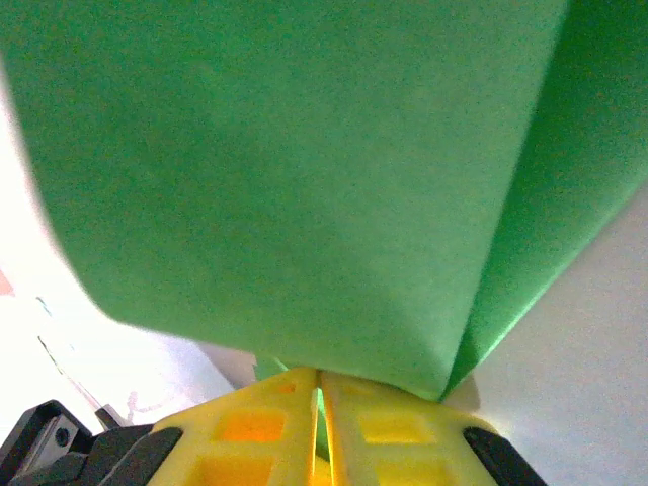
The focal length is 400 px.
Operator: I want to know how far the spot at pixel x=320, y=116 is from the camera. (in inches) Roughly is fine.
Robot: About 3 inches
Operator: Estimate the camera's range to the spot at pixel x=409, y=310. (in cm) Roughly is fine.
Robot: About 8 centimetres
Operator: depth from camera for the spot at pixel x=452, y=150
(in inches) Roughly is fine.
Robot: About 3 inches
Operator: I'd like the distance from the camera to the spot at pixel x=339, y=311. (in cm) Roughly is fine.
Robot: About 9 centimetres
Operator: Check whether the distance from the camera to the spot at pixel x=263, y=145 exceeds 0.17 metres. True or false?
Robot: False
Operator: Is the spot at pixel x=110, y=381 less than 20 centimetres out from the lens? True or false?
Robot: False
